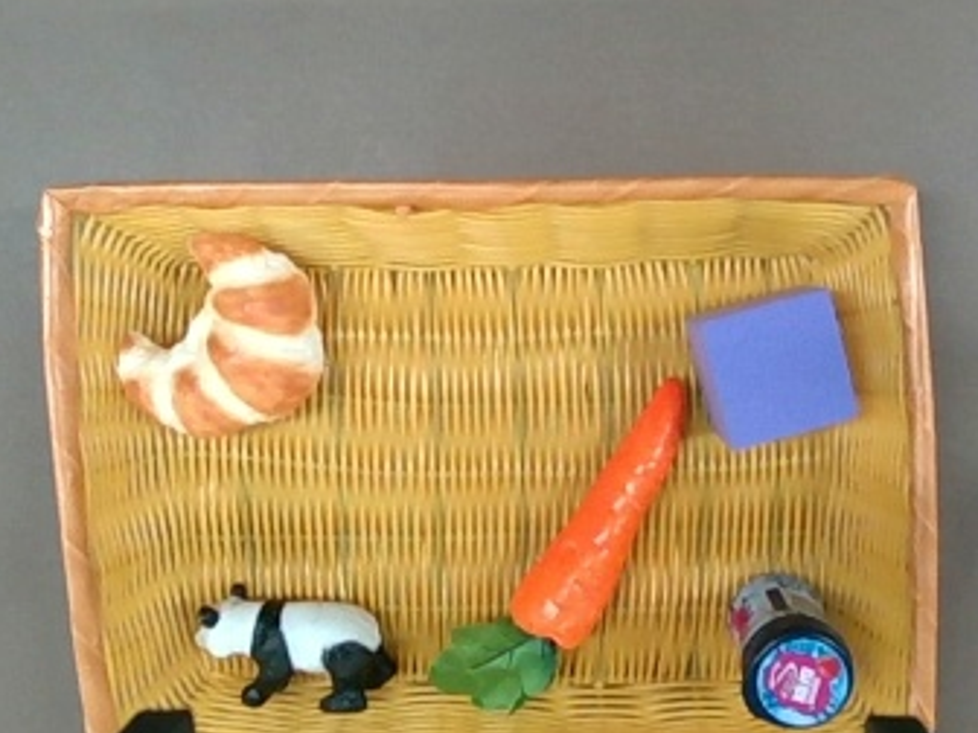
Query: If the robot turned its wrist camera as little as possible so that the panda ended up dead centre, would it turn left or right?
[1] right
[2] left
Result: 2
Query: Is there more horizontal room between the panda and the left edge of the photo than between it and the right edge?
[1] yes
[2] no
Result: 2
